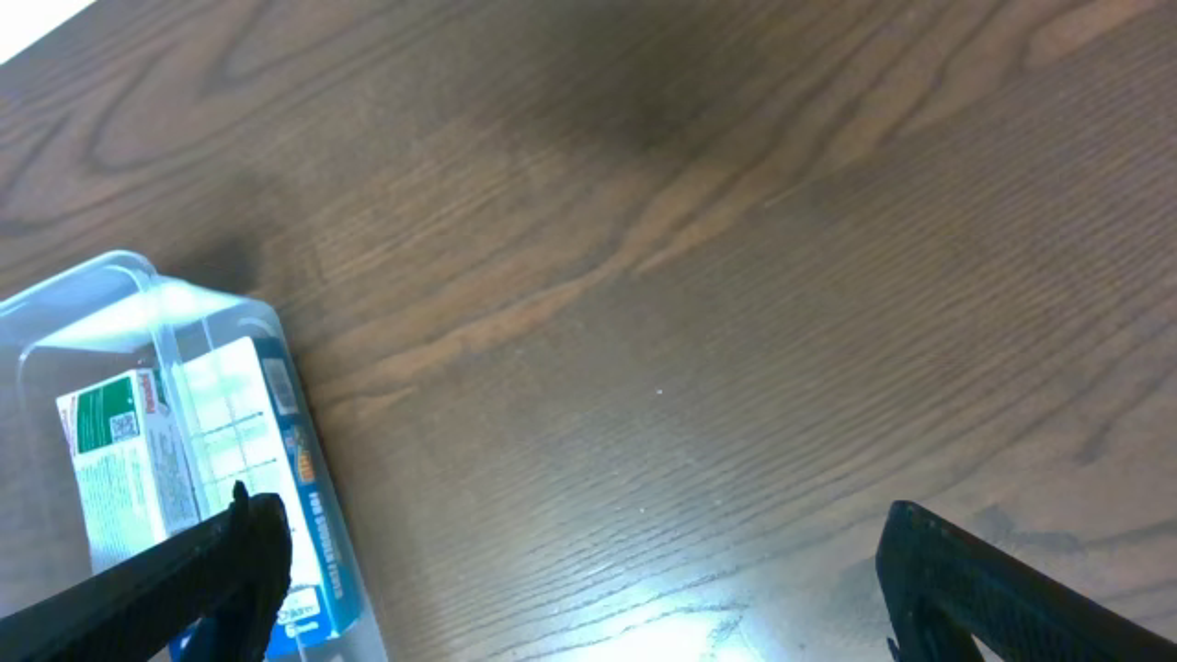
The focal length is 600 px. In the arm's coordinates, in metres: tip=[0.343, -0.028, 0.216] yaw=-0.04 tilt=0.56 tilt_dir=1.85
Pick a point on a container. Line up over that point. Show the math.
Container: pixel (113, 319)
Going straight down, the gripper lands at: (668, 437)
Error right in the image ~ -0.302 m
Error up in the image ~ 0.062 m
Image right, in the arm's axes = (cos(yaw), sin(yaw)) = (cos(-0.04), sin(-0.04)) = (0.999, -0.040)
Image up, in the arm's axes = (-sin(yaw), cos(yaw)) = (0.040, 0.999)
Move = error right * image right + error up * image up = -0.302 * (0.999, -0.040) + 0.062 * (0.040, 0.999) = (-0.299, 0.074) m
Goal = tip + move = (0.343, -0.028) + (-0.299, 0.074) = (0.044, 0.046) m
Length of the move = sqrt((-0.299)**2 + 0.074**2) = 0.308 m
Lined up already (within 0.02 m)? 0.308 >= 0.02, so no
